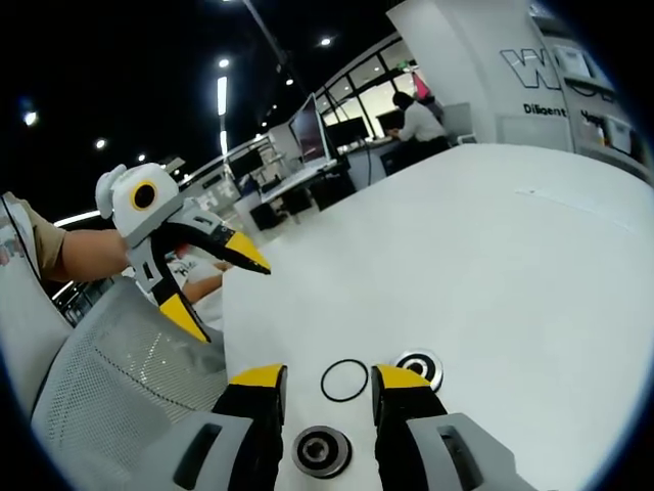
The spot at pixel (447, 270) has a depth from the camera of 230 mm.
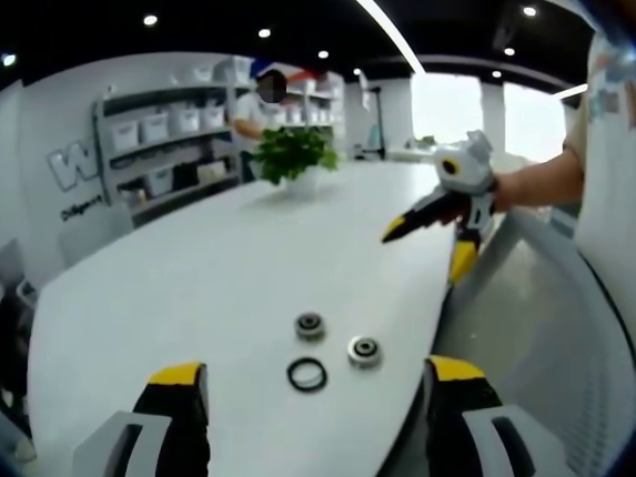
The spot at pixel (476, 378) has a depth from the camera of 73 mm.
